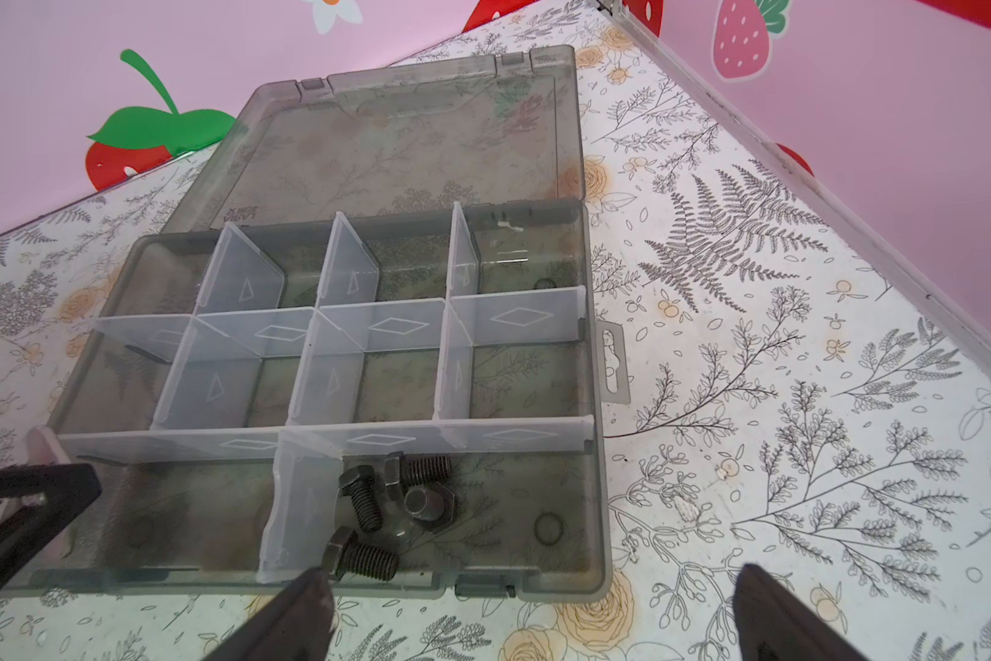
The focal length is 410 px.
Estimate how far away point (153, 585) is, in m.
0.21
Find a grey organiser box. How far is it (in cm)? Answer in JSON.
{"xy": [309, 338], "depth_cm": 21.7}
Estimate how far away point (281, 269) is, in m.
0.30
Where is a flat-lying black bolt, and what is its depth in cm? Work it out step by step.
Position in the image: (350, 556)
Endpoints: (327, 545), (388, 580)
Size in the image = sqrt((388 - 327)^2 + (580 - 545)^2) = 70 px
Physical size: about 3.5 cm
Distance = focal length * physical size / size in the image = 410 * 3.5 / 70 = 20.5 cm
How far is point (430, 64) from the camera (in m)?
0.40
